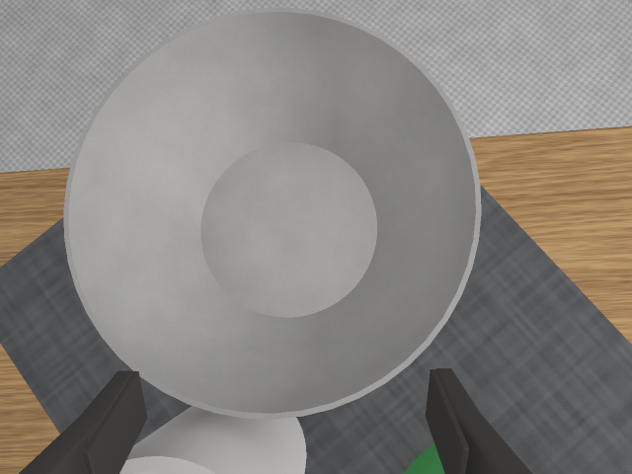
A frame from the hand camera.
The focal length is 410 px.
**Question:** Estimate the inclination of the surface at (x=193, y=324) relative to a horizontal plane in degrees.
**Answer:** 61

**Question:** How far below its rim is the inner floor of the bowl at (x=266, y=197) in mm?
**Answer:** 71

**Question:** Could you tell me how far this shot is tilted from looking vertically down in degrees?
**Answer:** 9

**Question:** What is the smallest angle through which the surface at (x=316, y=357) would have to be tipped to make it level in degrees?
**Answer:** 63

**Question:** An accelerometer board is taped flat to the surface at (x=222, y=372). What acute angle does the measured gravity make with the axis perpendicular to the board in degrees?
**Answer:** 68

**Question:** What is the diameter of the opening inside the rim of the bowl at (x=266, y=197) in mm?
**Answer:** 169

